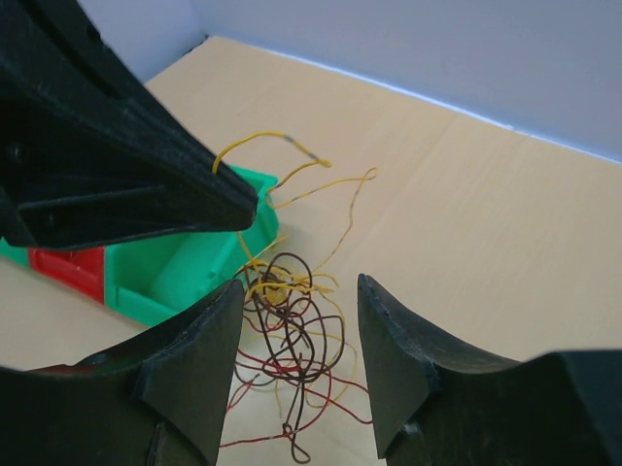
Seen from the camera, the surface at [70, 151] lies at a depth of 0.125 m.
Between the surface at [337, 174] and the surface at [126, 274], the lens is nearest to the surface at [126, 274].
The depth of the surface at [59, 76] is 0.106 m.
From the lens, the surface at [558, 235] is about 0.409 m away.
The estimated depth of the surface at [497, 342] from the camera is 0.353 m.
The straight-line distance between the surface at [378, 167] and the surface at [126, 274] is 0.321 m.
